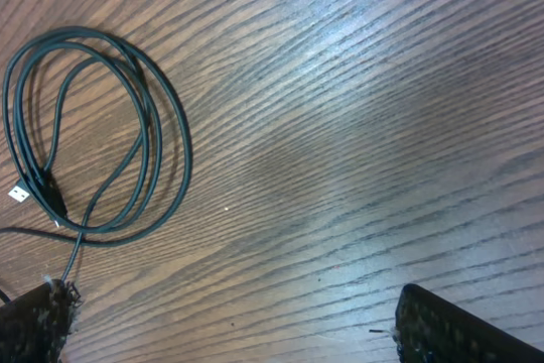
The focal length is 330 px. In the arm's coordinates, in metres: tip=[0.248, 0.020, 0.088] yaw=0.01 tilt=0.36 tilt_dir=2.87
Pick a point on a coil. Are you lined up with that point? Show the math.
Coil: at (97, 132)
Spot straight below the gripper: (301, 188)
Error right in the image ~ -0.142 m
Error up in the image ~ 0.022 m
Image right, in the arm's axes = (cos(yaw), sin(yaw)) = (cos(0.01), sin(0.01)) = (1.000, 0.010)
Image up, in the arm's axes = (-sin(yaw), cos(yaw)) = (-0.010, 1.000)
Move = error right * image right + error up * image up = -0.142 * (1.000, 0.010) + 0.022 * (-0.010, 1.000) = (-0.142, 0.021) m
Goal = tip + move = (0.248, 0.020) + (-0.142, 0.021) = (0.106, 0.041) m
Distance to move = sqrt((-0.142)**2 + 0.021**2) = 0.144 m
Lined up (within 0.02 m)? 0.144 >= 0.02, so no
